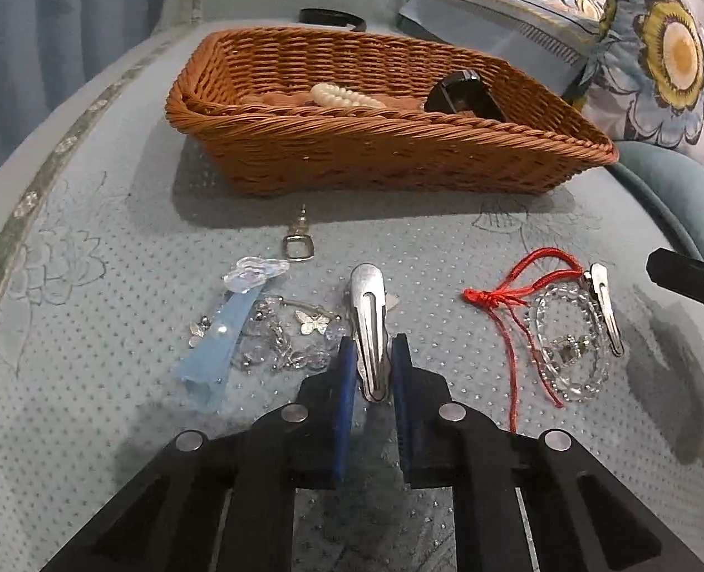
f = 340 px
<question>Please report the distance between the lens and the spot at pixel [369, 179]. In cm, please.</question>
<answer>17.9 cm.</answer>
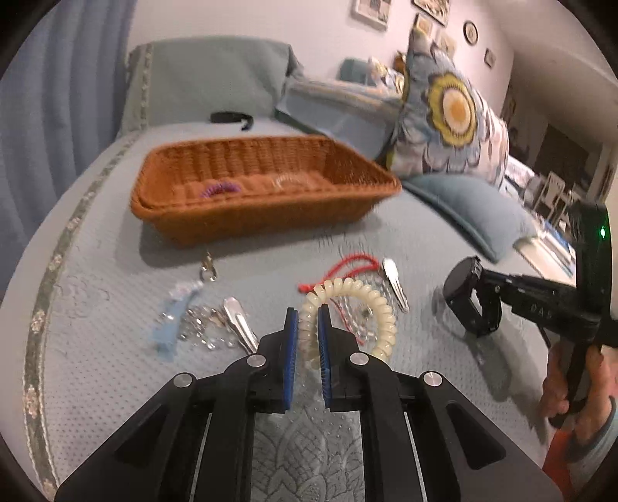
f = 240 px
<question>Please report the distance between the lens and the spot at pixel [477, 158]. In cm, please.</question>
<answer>46.3 cm.</answer>
